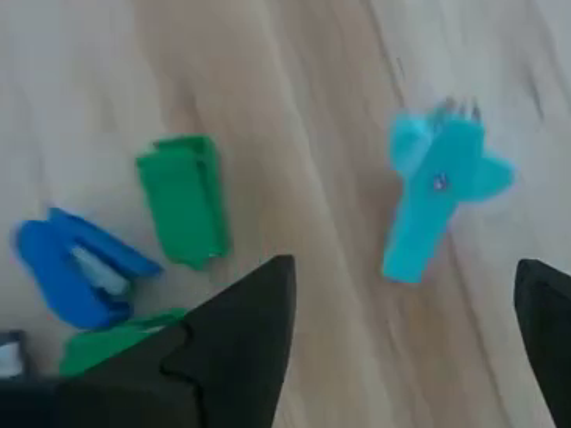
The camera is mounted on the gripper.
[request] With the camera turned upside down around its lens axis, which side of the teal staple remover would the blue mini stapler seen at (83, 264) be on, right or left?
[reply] Right.
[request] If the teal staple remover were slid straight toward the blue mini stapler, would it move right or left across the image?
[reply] Left.
